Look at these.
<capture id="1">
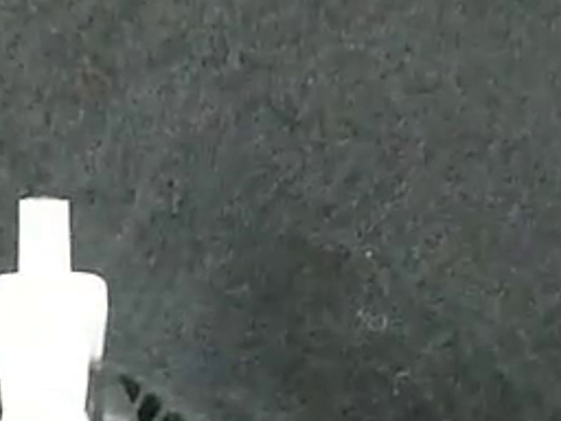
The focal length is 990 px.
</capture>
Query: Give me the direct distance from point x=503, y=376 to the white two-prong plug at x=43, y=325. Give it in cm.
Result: 9.9 cm
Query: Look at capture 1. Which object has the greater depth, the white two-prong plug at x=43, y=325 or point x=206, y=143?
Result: point x=206, y=143
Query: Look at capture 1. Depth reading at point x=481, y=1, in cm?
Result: 20.4 cm
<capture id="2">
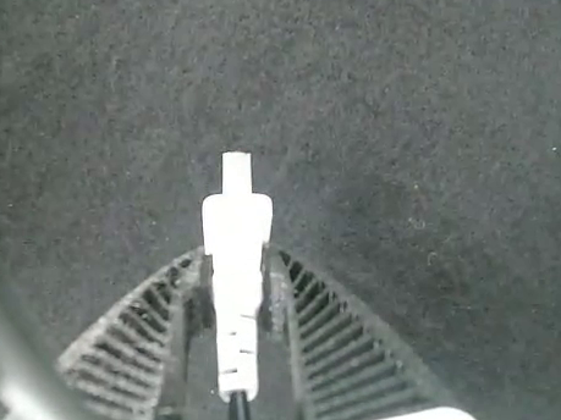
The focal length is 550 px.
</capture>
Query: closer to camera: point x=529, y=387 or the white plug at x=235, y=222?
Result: the white plug at x=235, y=222
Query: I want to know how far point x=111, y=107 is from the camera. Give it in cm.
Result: 18.6 cm
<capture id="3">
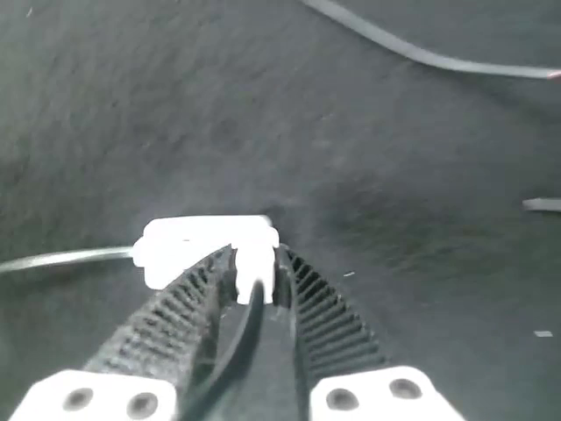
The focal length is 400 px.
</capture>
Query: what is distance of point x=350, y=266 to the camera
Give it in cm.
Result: 16.5 cm
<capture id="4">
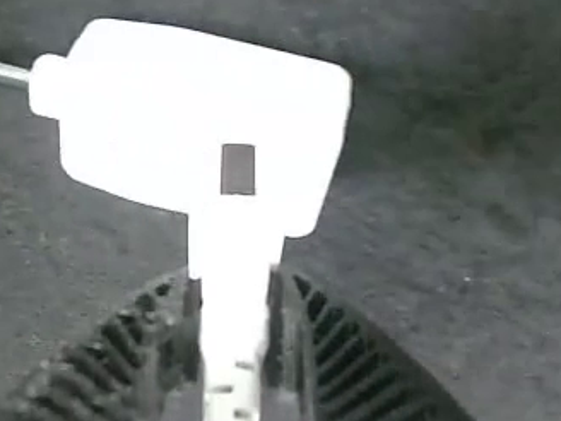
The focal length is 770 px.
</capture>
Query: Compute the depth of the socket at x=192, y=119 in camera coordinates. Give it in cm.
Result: 13.4 cm
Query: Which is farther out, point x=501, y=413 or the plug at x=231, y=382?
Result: point x=501, y=413
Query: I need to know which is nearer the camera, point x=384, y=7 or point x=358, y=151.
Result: point x=384, y=7
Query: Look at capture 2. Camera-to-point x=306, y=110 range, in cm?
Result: 18.8 cm
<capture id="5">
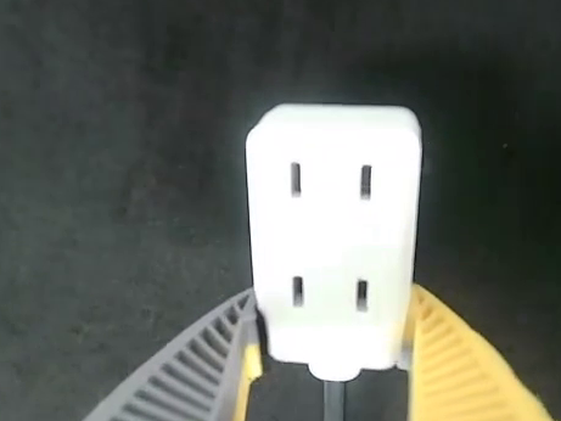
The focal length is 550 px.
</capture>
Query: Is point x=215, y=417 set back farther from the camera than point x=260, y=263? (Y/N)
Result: N
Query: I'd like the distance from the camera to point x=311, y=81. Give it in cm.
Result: 13.3 cm
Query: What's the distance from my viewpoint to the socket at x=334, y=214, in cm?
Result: 10.6 cm
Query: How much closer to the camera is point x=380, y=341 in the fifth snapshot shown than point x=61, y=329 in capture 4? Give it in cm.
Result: 8.7 cm
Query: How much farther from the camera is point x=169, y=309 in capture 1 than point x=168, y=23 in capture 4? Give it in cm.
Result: 4.6 cm
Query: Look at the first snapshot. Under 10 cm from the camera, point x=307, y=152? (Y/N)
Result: N
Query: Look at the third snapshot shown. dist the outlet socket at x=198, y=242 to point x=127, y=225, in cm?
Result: 5.6 cm
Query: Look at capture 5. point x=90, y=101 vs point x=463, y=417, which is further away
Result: point x=90, y=101
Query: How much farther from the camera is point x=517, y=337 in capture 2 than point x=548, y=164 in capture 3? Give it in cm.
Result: 3.1 cm
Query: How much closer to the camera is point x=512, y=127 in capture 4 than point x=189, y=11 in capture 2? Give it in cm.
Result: 4.3 cm
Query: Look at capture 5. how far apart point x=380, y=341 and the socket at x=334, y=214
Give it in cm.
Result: 3.0 cm
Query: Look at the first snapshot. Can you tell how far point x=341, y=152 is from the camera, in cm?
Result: 19.4 cm
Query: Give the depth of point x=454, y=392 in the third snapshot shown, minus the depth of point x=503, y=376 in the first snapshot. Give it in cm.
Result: -3.5 cm
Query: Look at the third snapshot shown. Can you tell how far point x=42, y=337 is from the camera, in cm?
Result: 18.6 cm
